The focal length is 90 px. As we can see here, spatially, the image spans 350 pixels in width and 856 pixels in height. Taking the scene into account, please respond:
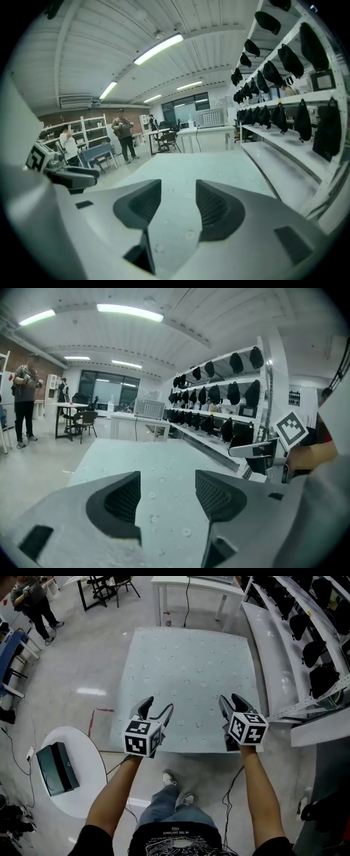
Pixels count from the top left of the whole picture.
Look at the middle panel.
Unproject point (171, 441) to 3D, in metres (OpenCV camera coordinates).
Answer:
(-0.086, 0.362, 2.394)

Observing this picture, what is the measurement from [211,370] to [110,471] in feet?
5.152

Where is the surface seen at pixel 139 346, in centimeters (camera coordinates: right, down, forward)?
(-112.9, -269.2, 222.9)

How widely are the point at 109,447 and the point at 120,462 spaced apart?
0.167 m

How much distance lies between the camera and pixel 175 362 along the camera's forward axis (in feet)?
10.276

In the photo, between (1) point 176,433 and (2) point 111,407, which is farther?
(2) point 111,407

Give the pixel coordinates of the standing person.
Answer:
(25, 403)

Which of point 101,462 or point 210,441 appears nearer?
point 101,462

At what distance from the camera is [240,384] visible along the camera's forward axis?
2.852 ft

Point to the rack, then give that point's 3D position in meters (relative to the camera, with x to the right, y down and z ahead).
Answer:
[223,414], at (0.583, -0.156, 1.039)

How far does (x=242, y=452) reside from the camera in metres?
0.190

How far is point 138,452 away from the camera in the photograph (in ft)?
1.583

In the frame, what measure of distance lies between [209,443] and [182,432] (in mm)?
1607

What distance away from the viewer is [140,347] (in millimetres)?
2298

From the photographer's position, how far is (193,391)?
1.557 metres

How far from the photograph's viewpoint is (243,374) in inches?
51.19

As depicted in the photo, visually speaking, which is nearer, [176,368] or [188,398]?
[188,398]

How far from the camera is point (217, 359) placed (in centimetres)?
113.2

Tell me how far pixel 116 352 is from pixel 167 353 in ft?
6.205
